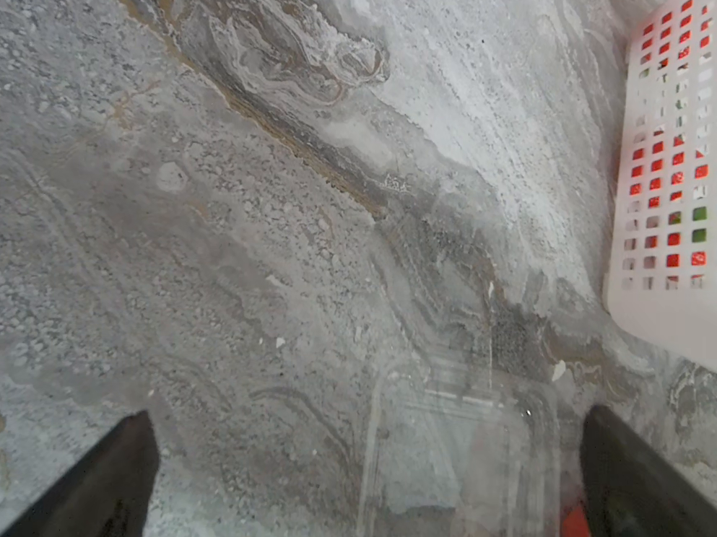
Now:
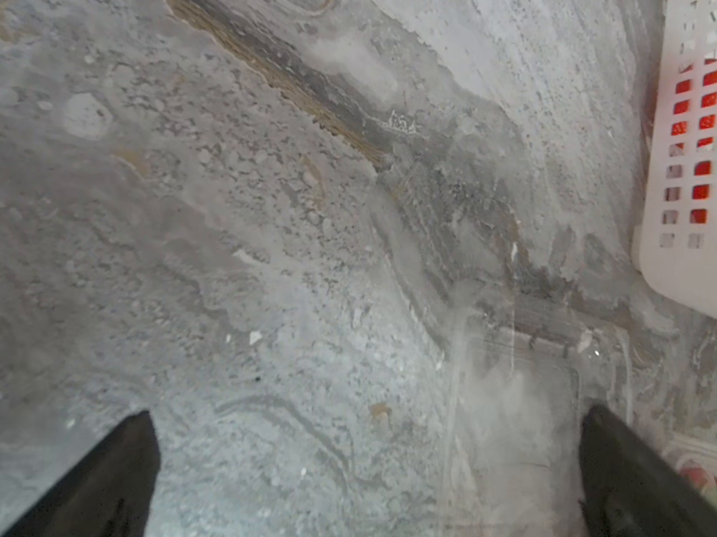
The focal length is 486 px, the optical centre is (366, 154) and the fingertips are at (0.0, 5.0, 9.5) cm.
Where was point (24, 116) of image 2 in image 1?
[133, 177]
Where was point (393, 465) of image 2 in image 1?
[387, 457]
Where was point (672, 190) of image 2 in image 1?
[630, 240]
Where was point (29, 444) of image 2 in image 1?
[124, 404]
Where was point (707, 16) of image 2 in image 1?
[657, 95]
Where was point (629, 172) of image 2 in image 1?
[597, 226]
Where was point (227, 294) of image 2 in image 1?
[261, 307]
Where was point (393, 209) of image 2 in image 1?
[388, 250]
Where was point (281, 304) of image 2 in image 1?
[300, 318]
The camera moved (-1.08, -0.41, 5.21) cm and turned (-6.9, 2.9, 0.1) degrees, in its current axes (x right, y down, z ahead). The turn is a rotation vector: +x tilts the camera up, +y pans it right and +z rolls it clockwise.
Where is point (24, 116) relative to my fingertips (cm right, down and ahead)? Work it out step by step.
Match in image 1: (133, 177)
Lens distortion: small
Corrected for the turn = (133, 177) rotated by (6.9, -2.9, -0.1) degrees = (102, 119)
Disparity in x = 102 − 24 = 78 px
Pixels from centre = 102 − 366 = -264 px
Depth = (focal length × move right − pixels from centre × move ahead) ÷ disparity = (486 × (-1.08) − (-264) × 5.21) ÷ 78 = (-524.88 − (-1375.44)) ÷ 78 = 850.56 ÷ 78 = 10.9 cm
Right of the camera = (x − centre x) × depth ÷ focal length = (24 − 366) × 10.9 ÷ 486 = -7.7 cm
Down from the camera = (y − centre y) × depth ÷ focal length = (116 − 154) × 10.9 ÷ 486 = -0.9 cm
From the fingertips = (right, down, depth) − fingertips = (-7.7, -0.9, 10.9) − (0.0, 5.0, 9.5) = (-7.7, -5.9, 1.4) cm
Would closing now pinch that exact spot? no
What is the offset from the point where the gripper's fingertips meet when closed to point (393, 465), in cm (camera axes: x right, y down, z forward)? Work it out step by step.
Match in image 1: (387, 457)
Lens distortion: small
Corrected for the turn = (387, 457) rotated by (6.9, -2.9, -0.1) degrees = (362, 381)
Disparity in y = 381 − 465 = -84 px
Pixels from centre = 381 − 154 = 227 px
Depth = (focal length × move down − pixels from centre × move ahead) ÷ disparity = (486 × (-0.41) − 227 × 5.21) ÷ (-84) = (-199.26 − 1182.67) ÷ (-84) = -1381.93 ÷ (-84) = 16.5 cm
Right of the camera ≈ 0.9 cm
Down from the camera ≈ 9.9 cm
From the fingertips = (right, down, depth) − fingertips = (0.9, 9.9, 16.5) − (0.0, 5.0, 9.5) = (0.9, 4.9, 7.0) cm
Would closing now pinch that exact spot? no
